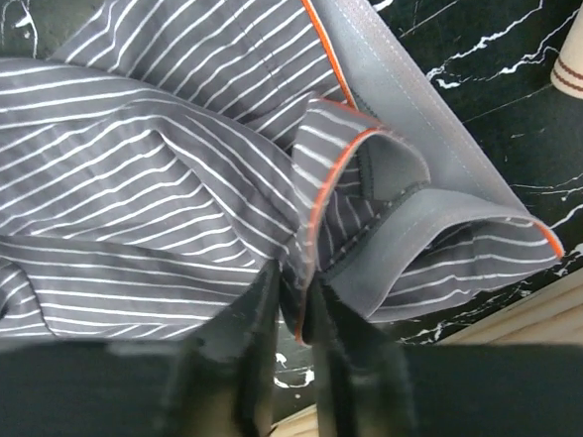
[request] distance from camera to the spot at pixel (17, 119)? (in centimetres) Format: JSON
[reply] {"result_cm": 15}
[request] Not the pixel distance, the real one: how far is the spot at pixel (290, 115) from the spot at pixel (129, 28)? (in centimetres) Format: JSON
[reply] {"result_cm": 7}
[request] How far away does the spot at pixel (229, 237) sit from the point where this was shot? (in centimetres) Format: JSON
[reply] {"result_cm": 15}
[request] distance the spot at pixel (229, 237) and the spot at pixel (17, 119)
(in centimetres) Format: JSON
[reply] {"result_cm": 10}
[request] Determine the distance from the spot at pixel (545, 205) to the spot at pixel (399, 250). (in centimetres) Format: JSON
[reply] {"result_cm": 7}
[request] Estimate the camera's range to the spot at pixel (110, 125). (in centimetres) Format: JSON
[reply] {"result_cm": 14}
[request] How far does the camera sit from the spot at pixel (545, 205)? (in centimetres) Format: JSON
[reply] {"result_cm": 15}
[request] Along the viewing direction, how far away is the spot at pixel (290, 115)? (in centimetres) Format: JSON
[reply] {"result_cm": 14}
